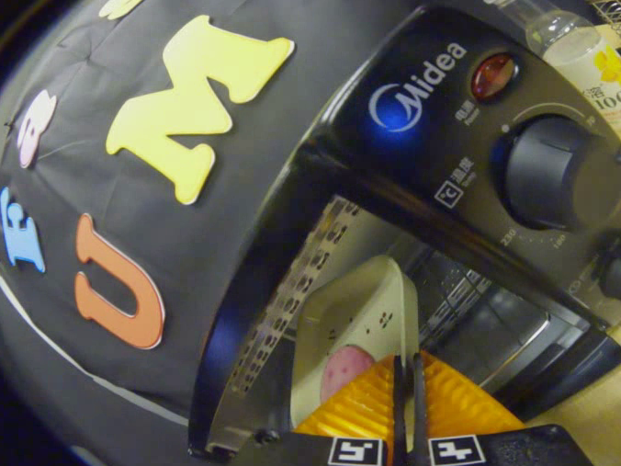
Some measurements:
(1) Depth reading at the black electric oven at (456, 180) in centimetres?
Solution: 6.7
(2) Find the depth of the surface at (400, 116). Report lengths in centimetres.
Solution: 6.2
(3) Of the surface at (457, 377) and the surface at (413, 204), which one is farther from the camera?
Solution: surface at (457, 377)
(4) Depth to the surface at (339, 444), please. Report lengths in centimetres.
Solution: 6.2
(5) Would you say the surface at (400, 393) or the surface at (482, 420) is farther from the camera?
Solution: surface at (400, 393)
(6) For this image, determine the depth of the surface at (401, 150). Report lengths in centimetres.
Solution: 6.5
